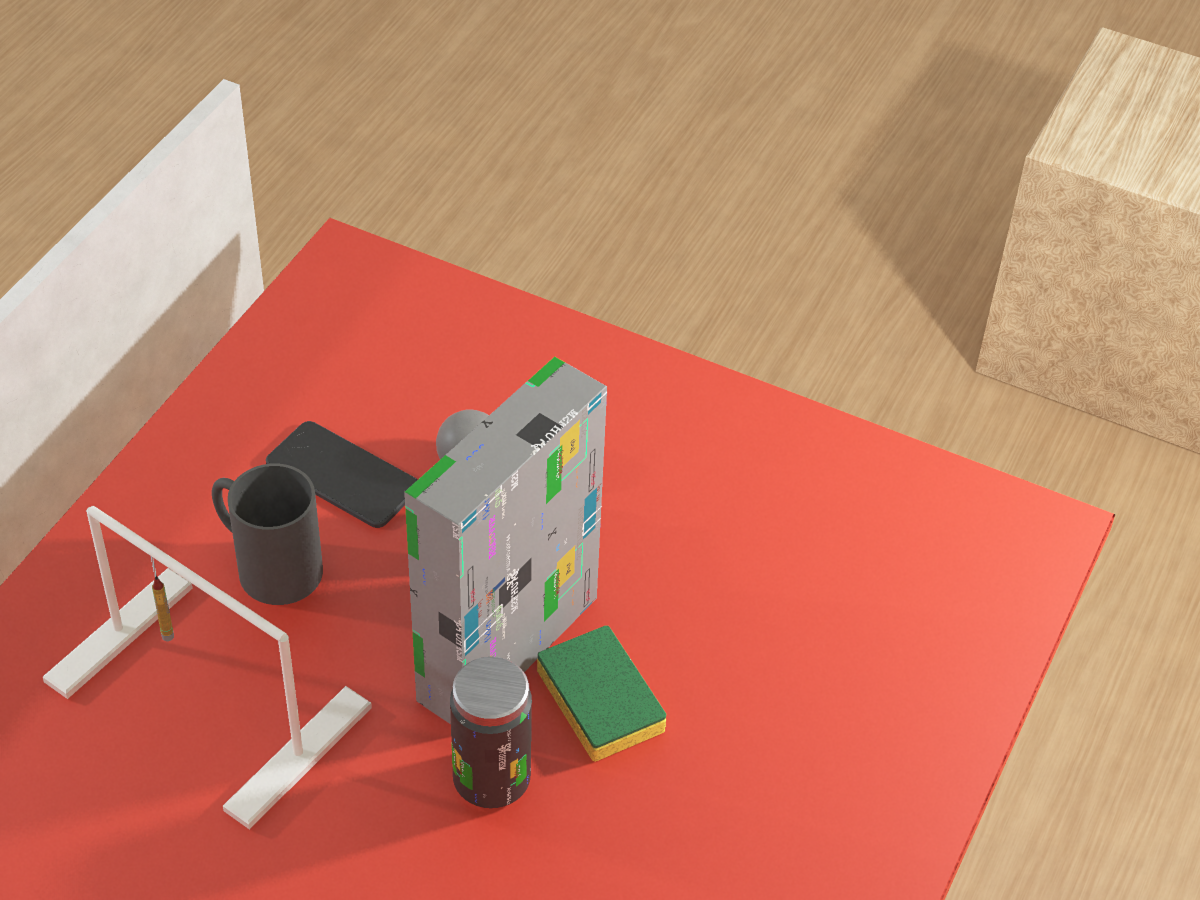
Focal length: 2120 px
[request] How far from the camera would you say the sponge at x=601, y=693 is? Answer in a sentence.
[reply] The sponge at x=601, y=693 is at a depth of 190 centimetres.
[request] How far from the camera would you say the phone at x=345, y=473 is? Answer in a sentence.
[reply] The phone at x=345, y=473 is at a depth of 209 centimetres.
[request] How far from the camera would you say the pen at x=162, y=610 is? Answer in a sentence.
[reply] The pen at x=162, y=610 is at a depth of 185 centimetres.
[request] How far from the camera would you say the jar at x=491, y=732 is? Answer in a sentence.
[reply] The jar at x=491, y=732 is at a depth of 176 centimetres.
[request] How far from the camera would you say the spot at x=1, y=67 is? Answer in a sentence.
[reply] The spot at x=1, y=67 is at a depth of 372 centimetres.
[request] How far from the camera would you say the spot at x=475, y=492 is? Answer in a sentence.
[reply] The spot at x=475, y=492 is at a depth of 170 centimetres.
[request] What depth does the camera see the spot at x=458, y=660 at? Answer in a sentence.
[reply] Judging by eye, the spot at x=458, y=660 is 182 centimetres from the camera.
